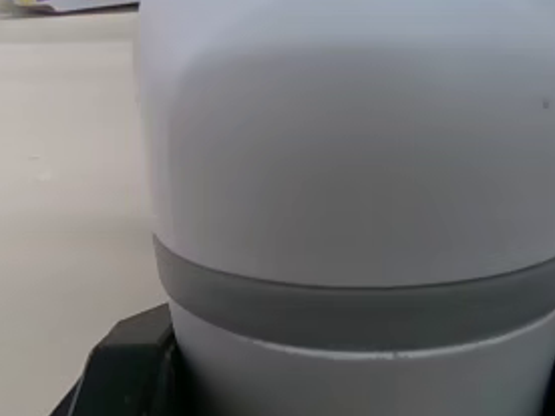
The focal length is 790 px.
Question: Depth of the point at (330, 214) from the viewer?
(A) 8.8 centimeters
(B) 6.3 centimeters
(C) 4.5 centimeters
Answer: B

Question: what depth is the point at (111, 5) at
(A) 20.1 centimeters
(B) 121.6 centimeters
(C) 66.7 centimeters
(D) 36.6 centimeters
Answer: D

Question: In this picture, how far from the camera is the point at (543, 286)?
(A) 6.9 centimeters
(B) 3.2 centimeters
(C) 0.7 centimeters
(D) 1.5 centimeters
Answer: A

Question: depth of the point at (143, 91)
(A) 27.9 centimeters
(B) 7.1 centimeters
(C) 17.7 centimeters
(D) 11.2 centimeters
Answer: B

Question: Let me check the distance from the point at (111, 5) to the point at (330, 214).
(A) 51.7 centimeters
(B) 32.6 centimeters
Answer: B

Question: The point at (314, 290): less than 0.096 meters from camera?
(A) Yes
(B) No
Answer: A

